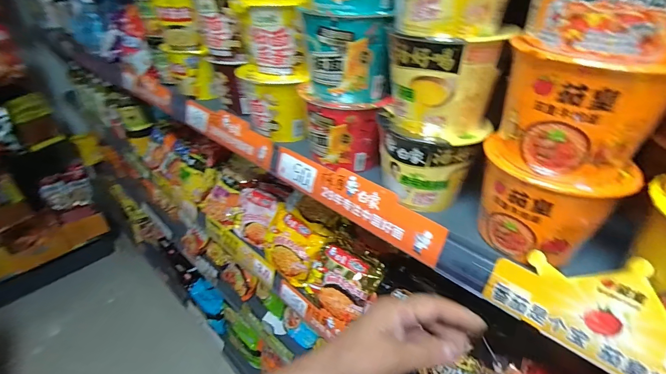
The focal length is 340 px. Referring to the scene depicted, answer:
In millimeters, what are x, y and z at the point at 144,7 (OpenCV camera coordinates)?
(-438, -417, 799)

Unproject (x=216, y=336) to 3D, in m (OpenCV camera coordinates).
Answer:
(-0.532, 0.684, 1.568)

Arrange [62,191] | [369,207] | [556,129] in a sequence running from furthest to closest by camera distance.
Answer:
[62,191]
[369,207]
[556,129]

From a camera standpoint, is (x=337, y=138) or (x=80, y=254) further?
(x=80, y=254)

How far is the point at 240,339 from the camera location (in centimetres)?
135.4

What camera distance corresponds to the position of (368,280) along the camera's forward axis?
0.67 metres

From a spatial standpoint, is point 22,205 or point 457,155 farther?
point 22,205

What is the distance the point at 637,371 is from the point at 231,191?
2.970 feet

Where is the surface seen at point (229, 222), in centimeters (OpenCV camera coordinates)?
(-28.2, 9.6, 93.7)

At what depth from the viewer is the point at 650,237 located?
28.8 cm

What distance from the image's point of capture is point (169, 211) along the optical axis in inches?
56.61

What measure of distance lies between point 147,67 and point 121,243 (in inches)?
77.48

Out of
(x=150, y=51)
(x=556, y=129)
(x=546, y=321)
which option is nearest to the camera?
(x=556, y=129)

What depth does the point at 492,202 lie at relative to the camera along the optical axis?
36.1cm

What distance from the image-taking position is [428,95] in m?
0.36

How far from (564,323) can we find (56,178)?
283.9 cm

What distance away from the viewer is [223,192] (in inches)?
39.47

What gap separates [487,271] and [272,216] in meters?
0.56

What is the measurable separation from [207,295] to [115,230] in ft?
3.98

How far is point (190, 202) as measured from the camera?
3.350ft

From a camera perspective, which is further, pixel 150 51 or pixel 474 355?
pixel 150 51

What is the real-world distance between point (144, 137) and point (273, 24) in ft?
3.41

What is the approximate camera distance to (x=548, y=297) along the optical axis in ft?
1.10
